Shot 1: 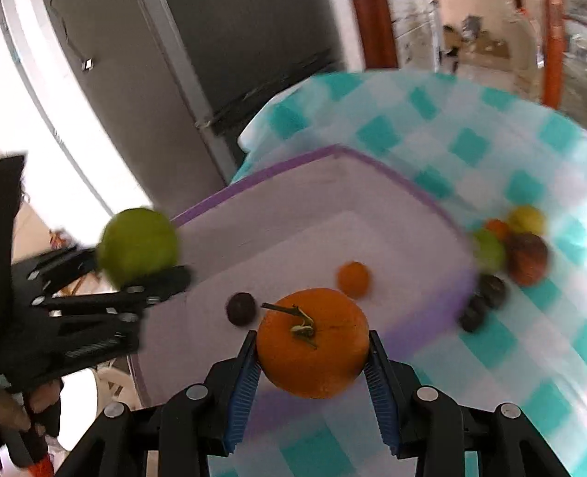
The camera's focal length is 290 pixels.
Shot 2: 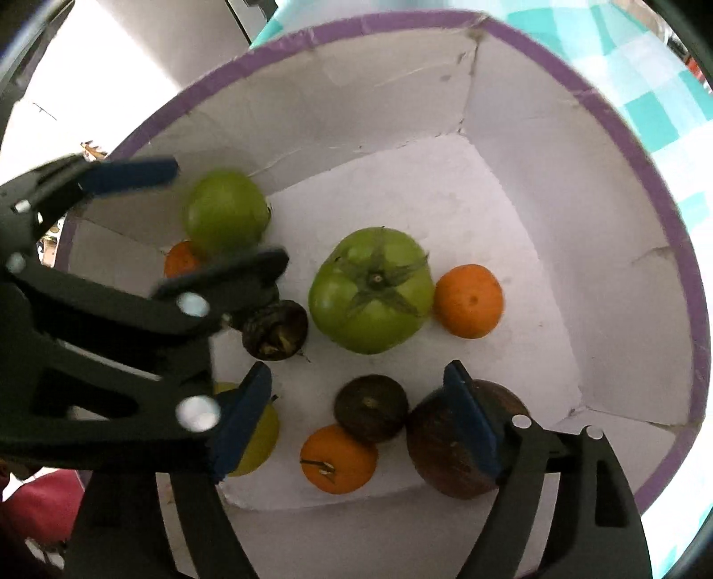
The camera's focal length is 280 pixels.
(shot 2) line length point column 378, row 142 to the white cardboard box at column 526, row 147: 11.7 centimeters
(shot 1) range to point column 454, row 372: 23.9 centimeters
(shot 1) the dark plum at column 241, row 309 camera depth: 34.2 centimeters
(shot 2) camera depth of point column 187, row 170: 15.7 centimeters
